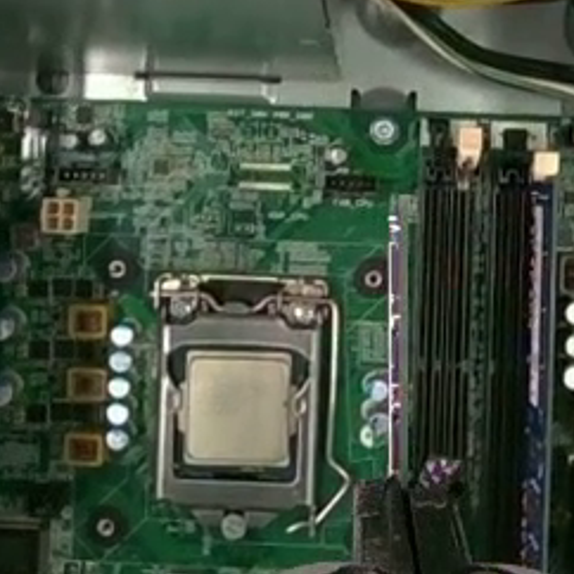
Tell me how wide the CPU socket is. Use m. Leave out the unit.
0.045
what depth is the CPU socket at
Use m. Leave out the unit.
0.271
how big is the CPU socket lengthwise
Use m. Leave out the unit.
0.070
